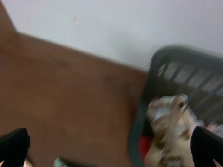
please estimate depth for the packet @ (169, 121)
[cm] I'd say 40.1 cm.
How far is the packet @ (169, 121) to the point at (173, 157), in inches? ~3.6 in
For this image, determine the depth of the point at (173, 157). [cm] Roughly 39.6 cm from the viewpoint.
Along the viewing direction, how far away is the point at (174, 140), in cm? Looks like 40.3 cm.
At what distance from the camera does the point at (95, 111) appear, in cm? That's 54.5 cm.
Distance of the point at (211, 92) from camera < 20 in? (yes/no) Yes
